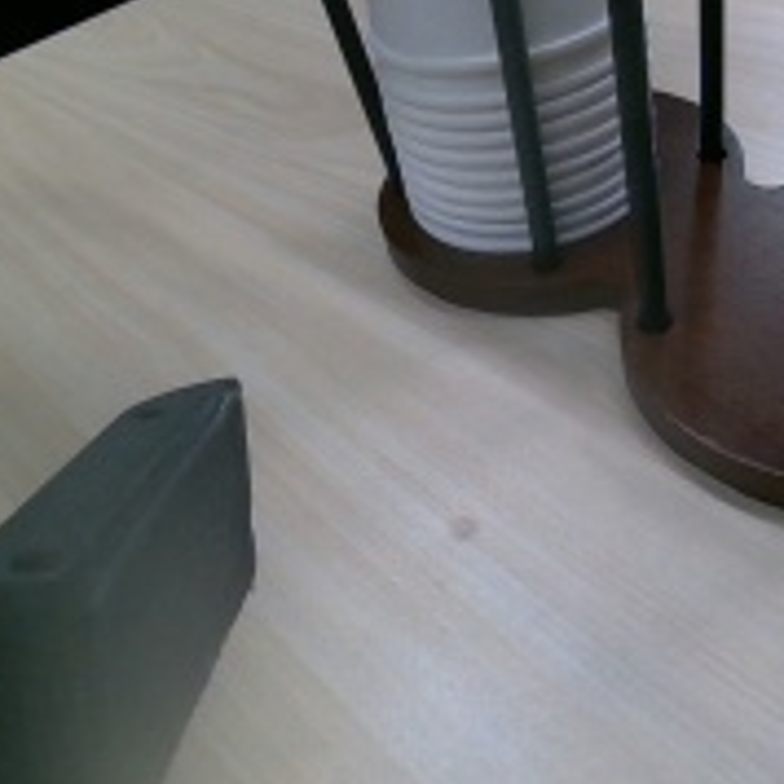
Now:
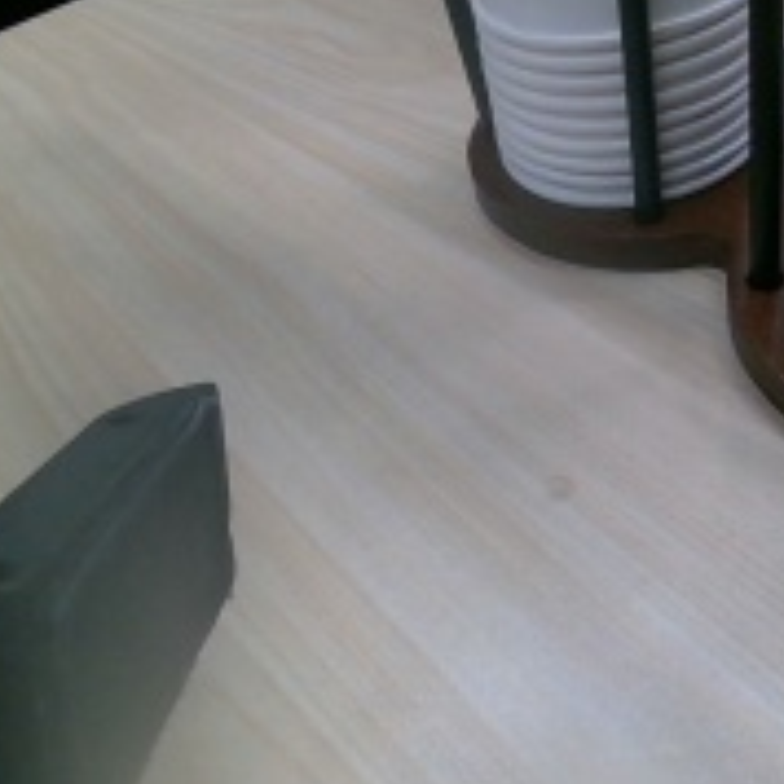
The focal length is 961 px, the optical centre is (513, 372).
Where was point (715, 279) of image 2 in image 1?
[610, 322]
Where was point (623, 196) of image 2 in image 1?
[522, 240]
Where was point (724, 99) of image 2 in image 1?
[611, 152]
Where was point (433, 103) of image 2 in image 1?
[346, 157]
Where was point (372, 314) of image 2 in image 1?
[287, 367]
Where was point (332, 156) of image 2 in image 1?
[249, 212]
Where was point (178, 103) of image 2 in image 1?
[98, 162]
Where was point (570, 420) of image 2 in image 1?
[474, 463]
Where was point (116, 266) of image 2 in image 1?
[37, 328]
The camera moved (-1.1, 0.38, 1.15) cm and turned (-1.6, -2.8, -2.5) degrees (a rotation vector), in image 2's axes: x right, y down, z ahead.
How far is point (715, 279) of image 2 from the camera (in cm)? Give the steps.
Match in image 1: (610, 322)
Lens distortion: small
Corrected for the turn = (610, 322) rotated by (1.6, 2.8, 2.5) degrees = (661, 300)
Disparity in x = 661 - 715 = -54 px
Pixels from centre = 661 - 513 = 148 px
Depth = (focal length × move right - pixels from centre × move ahead) / disparity = (961 × (-1.1) - 148 × 1.15) / (-54) = (-1057.1 - 170.2) / (-54) = -1227.3 / (-54) = 22.7 cm
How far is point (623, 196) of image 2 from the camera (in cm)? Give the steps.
Match in image 1: (522, 240)
Lens distortion: small
Corrected for the turn = (522, 240) rotated by (1.6, 2.8, 2.5) degrees = (576, 214)
Disparity in x = 576 - 623 = -47 px
Pixels from centre = 576 - 513 = 63 px
Depth = (focal length × move right - pixels from centre × move ahead) / disparity = (961 × (-1.1) - 63 × 1.15) / (-47) = (-1057.1 - 72.45) / (-47) = -1129.55 / (-47) = 24.0 cm
